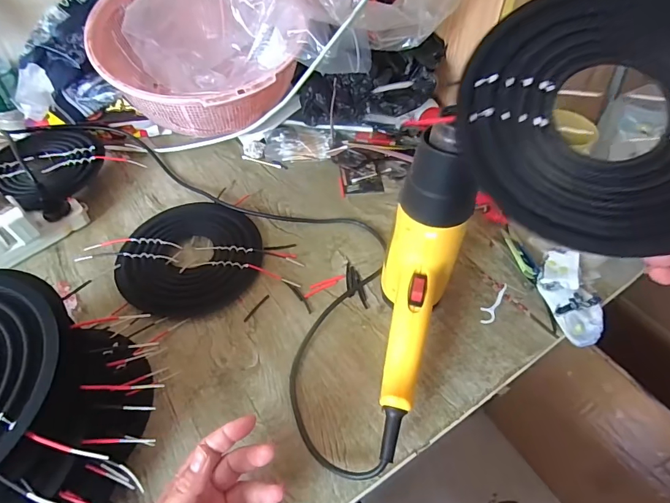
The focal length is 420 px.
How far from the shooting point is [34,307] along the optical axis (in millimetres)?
308

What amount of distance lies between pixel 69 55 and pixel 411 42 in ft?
1.723

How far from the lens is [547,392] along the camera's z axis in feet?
2.859

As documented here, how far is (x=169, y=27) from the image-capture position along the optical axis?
61.6cm

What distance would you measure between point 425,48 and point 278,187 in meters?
0.304

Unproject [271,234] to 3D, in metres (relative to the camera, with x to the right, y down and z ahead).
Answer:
(-0.088, -0.023, 0.567)

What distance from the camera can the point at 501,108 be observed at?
0.912 ft

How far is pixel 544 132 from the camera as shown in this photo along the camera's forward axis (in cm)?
27.6

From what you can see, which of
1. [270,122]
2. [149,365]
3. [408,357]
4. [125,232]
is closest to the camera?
[408,357]

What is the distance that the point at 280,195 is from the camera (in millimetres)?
622

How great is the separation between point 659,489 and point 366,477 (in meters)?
0.663

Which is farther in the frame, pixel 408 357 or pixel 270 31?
pixel 270 31

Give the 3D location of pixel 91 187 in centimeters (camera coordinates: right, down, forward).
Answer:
(-37.4, -9.8, 61.5)

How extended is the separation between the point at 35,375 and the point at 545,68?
40.7cm

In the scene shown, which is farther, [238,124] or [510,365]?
[238,124]

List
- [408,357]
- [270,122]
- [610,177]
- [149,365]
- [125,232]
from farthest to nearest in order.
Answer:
[270,122] > [125,232] > [149,365] > [408,357] > [610,177]

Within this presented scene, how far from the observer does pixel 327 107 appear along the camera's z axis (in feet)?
2.094

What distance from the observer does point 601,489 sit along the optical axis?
850 millimetres

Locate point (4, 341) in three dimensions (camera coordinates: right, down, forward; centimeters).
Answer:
(-24.2, 6.6, 29.0)

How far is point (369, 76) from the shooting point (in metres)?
0.615

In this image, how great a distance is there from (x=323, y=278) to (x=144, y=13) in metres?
0.454

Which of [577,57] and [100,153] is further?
[100,153]

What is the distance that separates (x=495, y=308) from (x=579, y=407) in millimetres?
475
